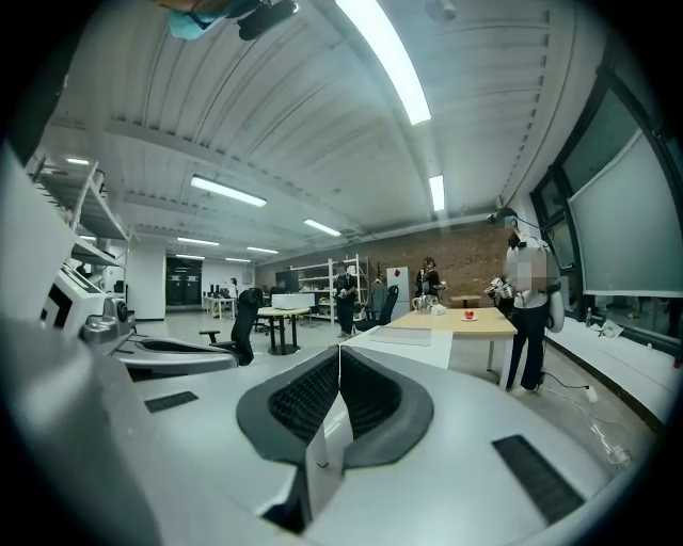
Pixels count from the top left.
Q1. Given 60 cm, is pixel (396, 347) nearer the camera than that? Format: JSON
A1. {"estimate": false}

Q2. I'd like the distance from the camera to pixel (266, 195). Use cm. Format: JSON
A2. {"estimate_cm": 275}

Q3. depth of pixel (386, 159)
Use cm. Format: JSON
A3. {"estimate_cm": 200}

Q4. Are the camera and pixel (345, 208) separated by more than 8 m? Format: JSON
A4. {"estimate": false}

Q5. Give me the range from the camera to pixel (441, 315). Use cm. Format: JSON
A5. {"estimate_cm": 151}

